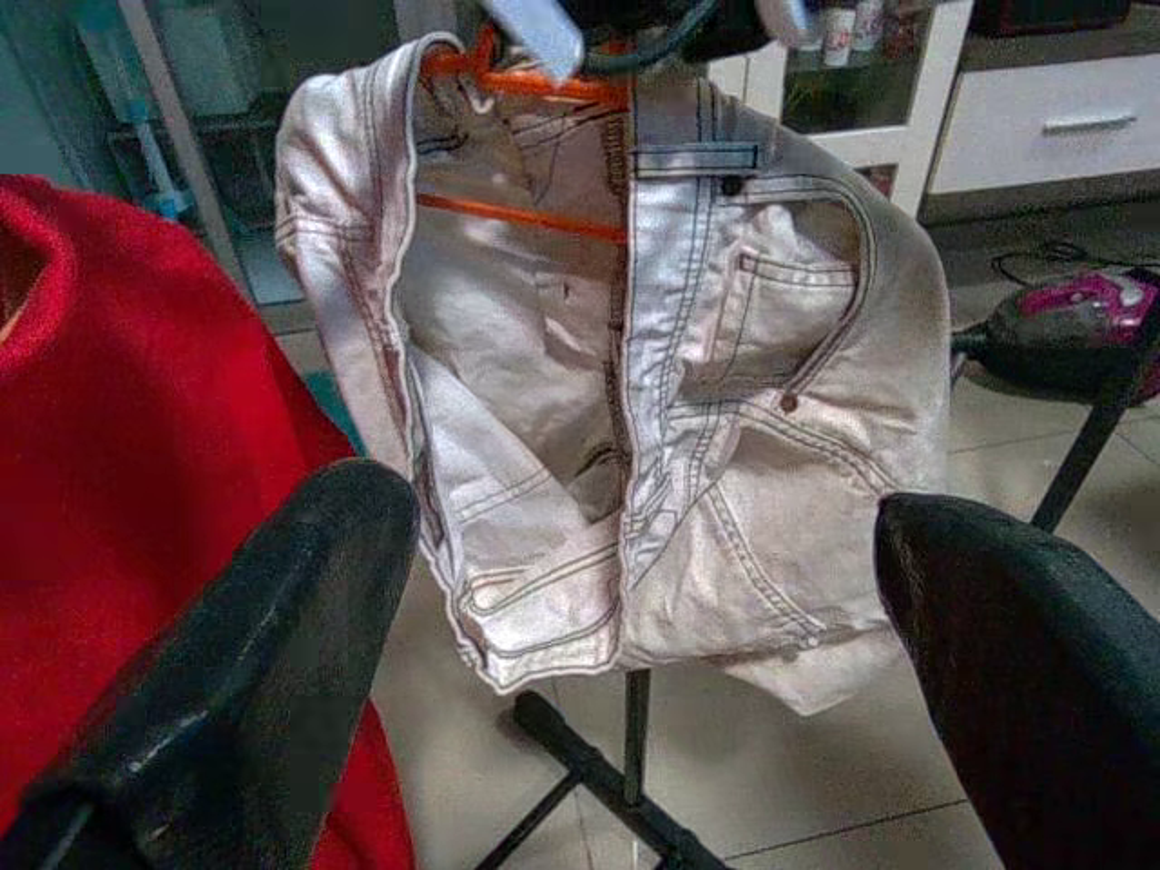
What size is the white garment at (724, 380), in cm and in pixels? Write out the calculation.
True size ≈ 29.3 cm
Opposite edges: (328, 352), (946, 397)
Size in pixels = √((946 − 328)² + (397 − 352)²) = 620 px
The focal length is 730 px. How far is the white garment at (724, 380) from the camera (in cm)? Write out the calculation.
Depth = focal length × true size ÷ size in pixels = 730 × 29.3 ÷ 620 = 34.5 cm
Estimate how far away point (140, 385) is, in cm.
28.9
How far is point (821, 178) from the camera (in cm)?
29.7
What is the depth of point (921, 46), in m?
1.21
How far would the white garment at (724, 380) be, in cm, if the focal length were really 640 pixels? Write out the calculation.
Depth = focal length × true size ÷ size in pixels = 640 × 29.3 ÷ 620 = 30.2 cm
